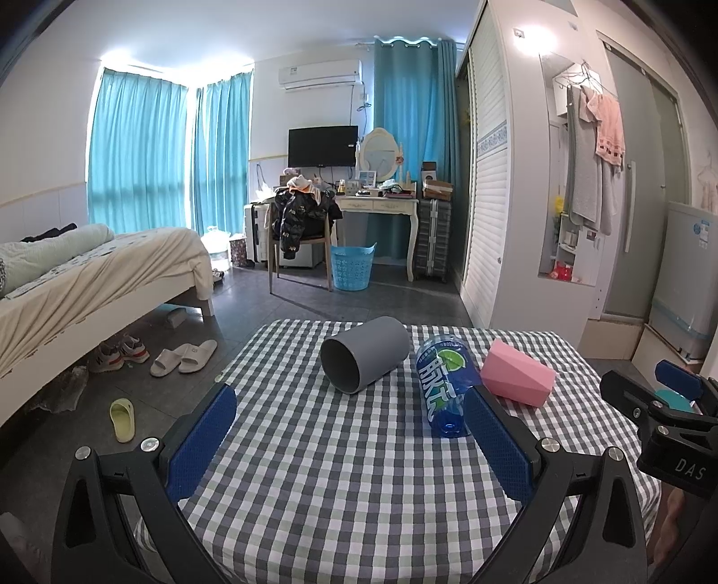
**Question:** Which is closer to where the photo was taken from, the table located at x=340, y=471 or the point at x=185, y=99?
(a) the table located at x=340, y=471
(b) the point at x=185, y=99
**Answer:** (a) the table located at x=340, y=471

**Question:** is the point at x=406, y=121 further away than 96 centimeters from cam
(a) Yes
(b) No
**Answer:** (a) Yes

